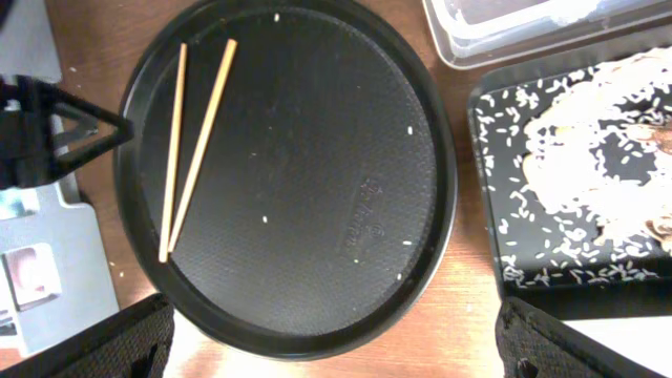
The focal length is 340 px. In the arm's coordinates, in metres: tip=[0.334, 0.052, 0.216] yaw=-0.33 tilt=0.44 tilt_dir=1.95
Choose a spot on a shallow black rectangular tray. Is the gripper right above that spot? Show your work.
Shallow black rectangular tray: pixel (570, 299)
Where the gripper would land: (406, 205)
Error right in the picture: about 0.129 m
Error up in the picture: about -0.067 m
Picture right, in the arm's axes = (cos(yaw), sin(yaw)) = (cos(-0.33), sin(-0.33)) = (0.946, -0.324)
Picture up, in the arm's axes = (-sin(yaw), cos(yaw)) = (0.324, 0.946)
Move = error right * picture right + error up * picture up = 0.129 * (0.946, -0.324) + (-0.067) * (0.324, 0.946) = (0.100, -0.105) m
New position = tip + move = (0.334, 0.052) + (0.100, -0.105) = (0.434, -0.053) m
Distance to move = sqrt(0.100^2 + (-0.105)^2) = 0.145 m
Lined up (within 0.02 m)? 0.145 >= 0.02, so no
